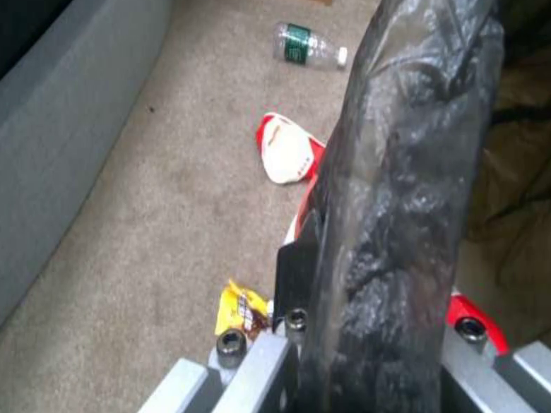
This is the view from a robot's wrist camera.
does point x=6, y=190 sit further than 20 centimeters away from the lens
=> Yes.
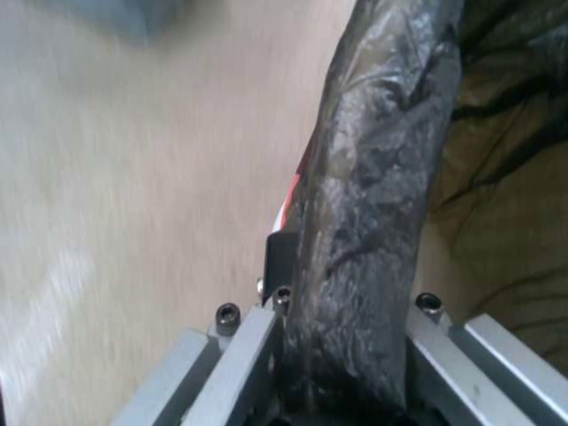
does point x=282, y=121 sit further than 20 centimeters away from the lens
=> Yes.
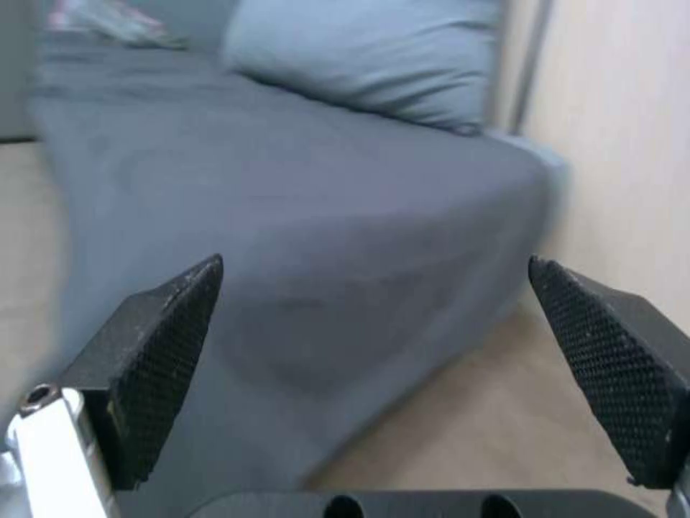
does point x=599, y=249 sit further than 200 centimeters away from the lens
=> No.
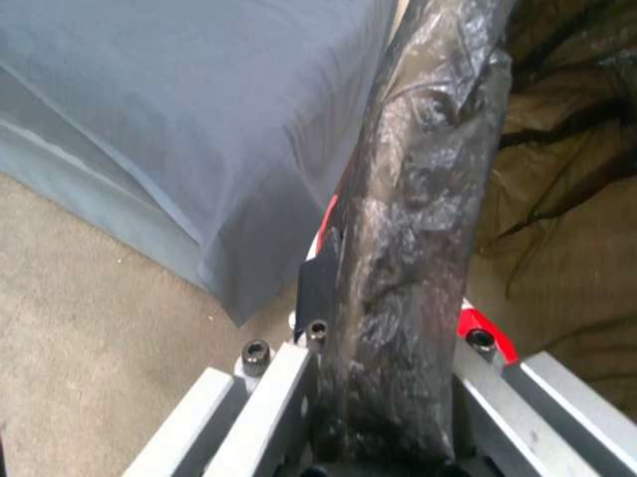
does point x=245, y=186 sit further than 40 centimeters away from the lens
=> No.
